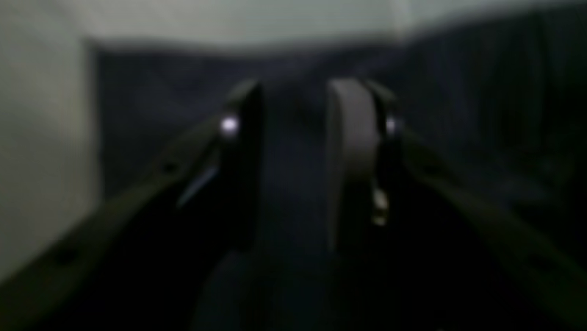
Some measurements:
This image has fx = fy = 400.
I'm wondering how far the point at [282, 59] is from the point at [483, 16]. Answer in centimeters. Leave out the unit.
10.8
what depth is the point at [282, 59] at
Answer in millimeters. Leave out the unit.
186
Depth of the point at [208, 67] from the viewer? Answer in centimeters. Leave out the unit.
18.0
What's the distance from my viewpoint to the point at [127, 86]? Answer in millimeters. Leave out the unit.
173
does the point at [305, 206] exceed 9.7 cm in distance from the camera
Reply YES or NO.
YES
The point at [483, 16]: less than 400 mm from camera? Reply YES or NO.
YES
